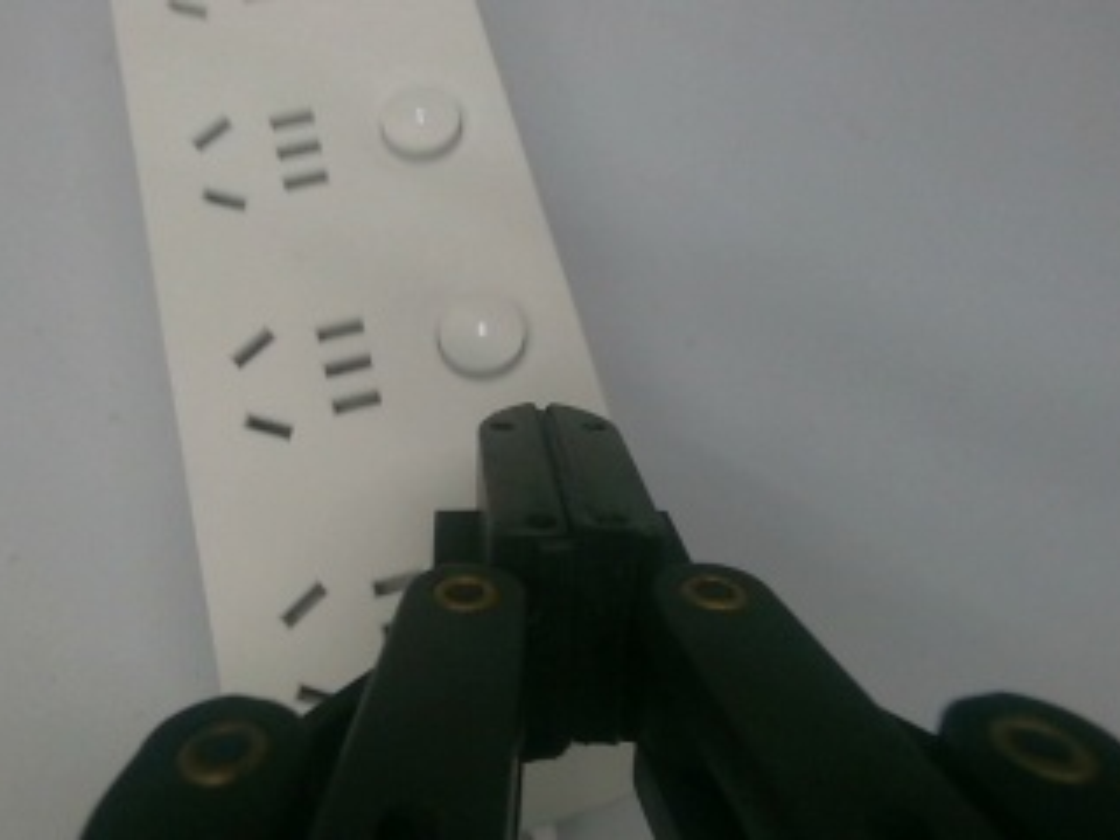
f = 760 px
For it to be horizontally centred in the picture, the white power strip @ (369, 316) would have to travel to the right.
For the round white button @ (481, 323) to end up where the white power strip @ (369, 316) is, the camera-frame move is 0.018 meters left, 0.001 meters up and 0.001 meters forward.
